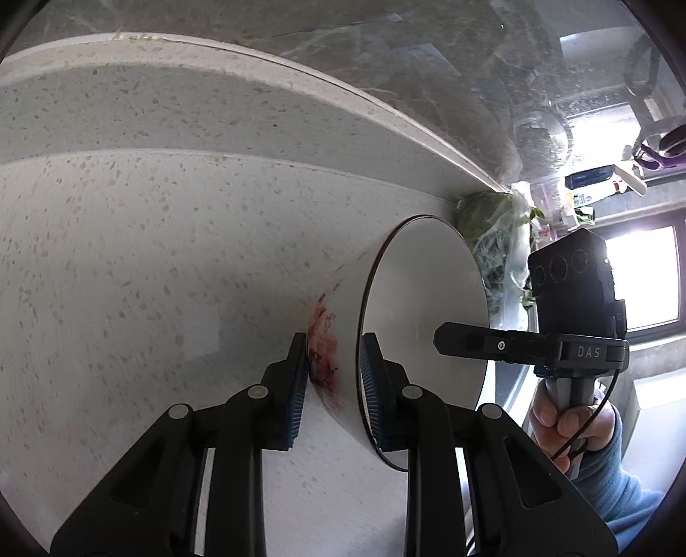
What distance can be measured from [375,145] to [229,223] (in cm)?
10.1

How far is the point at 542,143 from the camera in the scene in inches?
6.72

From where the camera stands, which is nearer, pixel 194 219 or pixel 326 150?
pixel 194 219

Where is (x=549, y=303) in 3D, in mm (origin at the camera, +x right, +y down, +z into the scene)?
(167, 18, 161)

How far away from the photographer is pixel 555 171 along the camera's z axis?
0.787 feet

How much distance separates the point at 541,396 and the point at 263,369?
0.633ft

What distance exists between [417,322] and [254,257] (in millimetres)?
109

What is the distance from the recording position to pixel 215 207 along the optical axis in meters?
0.12

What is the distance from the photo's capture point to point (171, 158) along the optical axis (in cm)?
10.3

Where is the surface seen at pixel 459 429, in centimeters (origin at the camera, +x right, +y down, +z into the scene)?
(3.6, 4.4, 6.4)

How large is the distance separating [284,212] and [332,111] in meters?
0.06

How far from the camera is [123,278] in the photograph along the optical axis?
8.7 centimetres

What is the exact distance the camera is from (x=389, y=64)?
9.4 cm

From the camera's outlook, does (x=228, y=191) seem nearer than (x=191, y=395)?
No

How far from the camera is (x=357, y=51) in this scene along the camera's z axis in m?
0.08

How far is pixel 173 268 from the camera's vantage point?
4.06 inches

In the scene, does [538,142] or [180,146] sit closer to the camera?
[180,146]

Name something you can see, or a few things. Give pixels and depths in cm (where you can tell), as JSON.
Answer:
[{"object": "speckled white countertop", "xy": [150, 279], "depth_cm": 9.6}, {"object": "grey marble wall", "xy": [428, 64], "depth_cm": 9.3}, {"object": "raised speckled backsplash ledge", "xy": [215, 103], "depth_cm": 8.5}, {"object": "white bowl", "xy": [424, 309]}]
